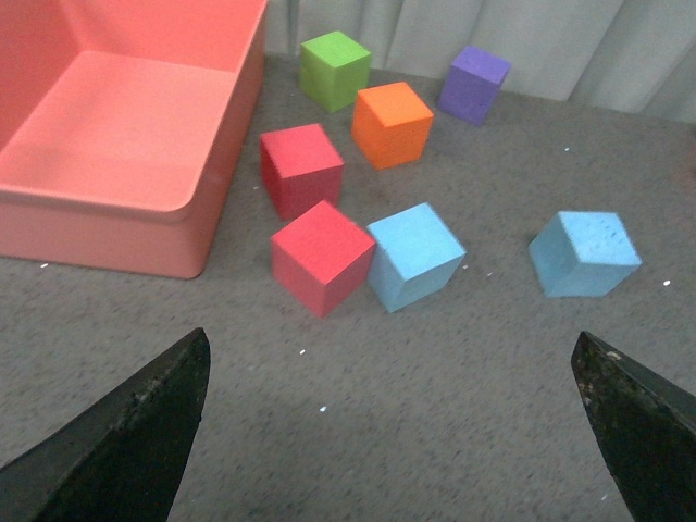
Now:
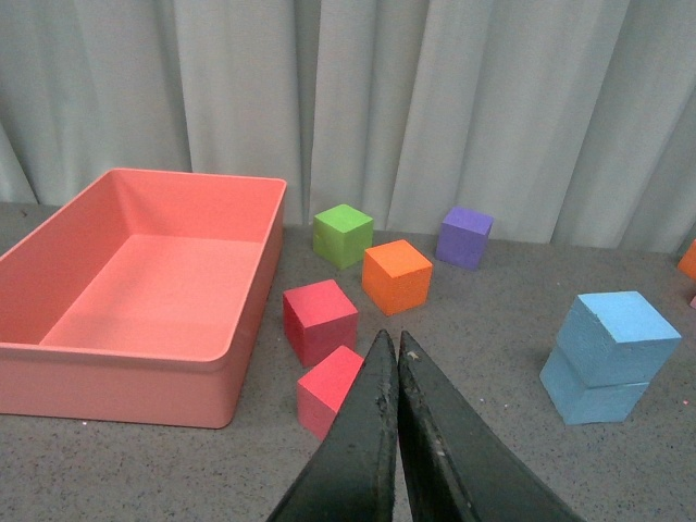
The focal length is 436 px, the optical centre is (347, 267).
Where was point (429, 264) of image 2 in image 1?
[429, 114]
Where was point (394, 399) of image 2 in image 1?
on the gripper
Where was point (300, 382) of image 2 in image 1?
[275, 237]
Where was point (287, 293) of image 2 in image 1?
[265, 136]
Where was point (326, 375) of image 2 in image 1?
[303, 232]
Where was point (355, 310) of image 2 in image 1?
[340, 162]
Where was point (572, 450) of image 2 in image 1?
[546, 322]
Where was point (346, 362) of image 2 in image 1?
[326, 220]
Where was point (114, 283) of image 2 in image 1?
[67, 110]
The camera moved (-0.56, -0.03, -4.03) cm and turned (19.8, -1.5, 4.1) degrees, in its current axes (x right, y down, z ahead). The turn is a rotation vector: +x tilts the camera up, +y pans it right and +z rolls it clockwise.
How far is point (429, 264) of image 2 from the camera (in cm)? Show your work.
Match in image 1: (429, 114)
Lens distortion: small
With the camera's turn undone = (429, 114) rotated by (-19.8, 1.5, -4.1) degrees = (430, 265)
Disparity in x = 430 - 429 = 1 px, too small to triangulate
Depth ≈ 52.0 cm
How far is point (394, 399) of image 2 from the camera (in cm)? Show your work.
Match in image 1: it moves with the camera, so can't triangulate
Depth ≈ 7.9 cm
